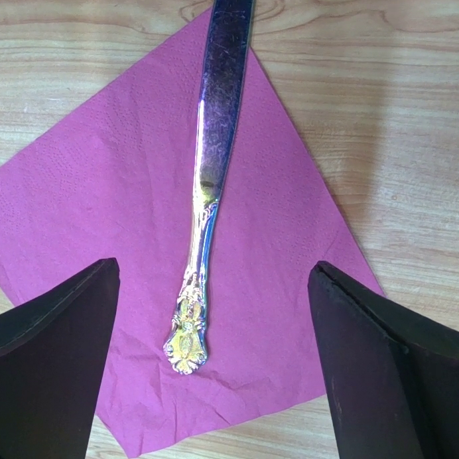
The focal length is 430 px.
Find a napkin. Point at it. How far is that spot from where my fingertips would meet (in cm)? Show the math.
Where the fingertips would meet: pixel (211, 269), depth ≈ 14.9 cm
Napkin: pixel (83, 200), depth ≈ 23.6 cm
Ahead = object depth - fingertip depth = 23.6 - 14.9 = 8.7 cm
Right of the fingertips ≈ -7.1 cm
Down from the fingertips ≈ -2.8 cm
Straight-line distance = √(ahead² + right² + down²) = √(8.7² + (-7.1)² + (-2.8)²) = 11.6 cm
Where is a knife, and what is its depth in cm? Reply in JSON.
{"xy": [228, 33], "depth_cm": 18.9}
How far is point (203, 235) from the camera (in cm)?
22.3
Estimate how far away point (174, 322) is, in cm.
24.5
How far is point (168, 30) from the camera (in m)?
0.197
